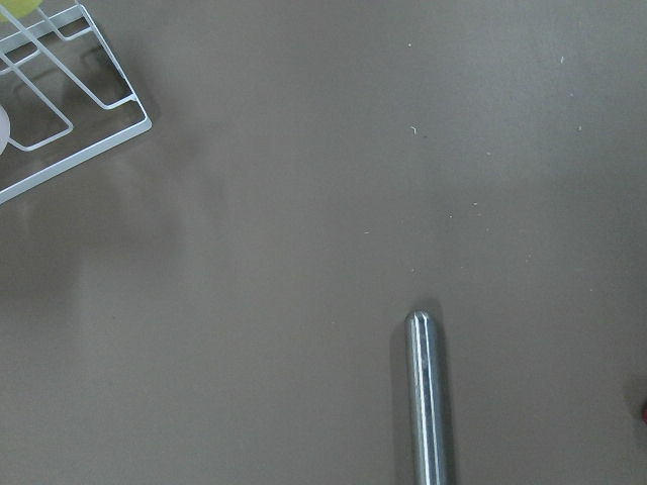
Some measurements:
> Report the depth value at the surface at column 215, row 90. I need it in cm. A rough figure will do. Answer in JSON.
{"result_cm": 41}
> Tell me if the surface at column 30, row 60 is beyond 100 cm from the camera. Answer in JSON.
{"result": false}
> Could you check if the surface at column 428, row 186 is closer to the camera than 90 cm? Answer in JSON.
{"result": true}
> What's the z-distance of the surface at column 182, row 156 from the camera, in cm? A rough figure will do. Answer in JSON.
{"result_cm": 40}
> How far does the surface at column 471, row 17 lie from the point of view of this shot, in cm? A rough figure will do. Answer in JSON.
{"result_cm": 44}
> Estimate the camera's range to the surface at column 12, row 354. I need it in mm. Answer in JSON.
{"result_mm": 353}
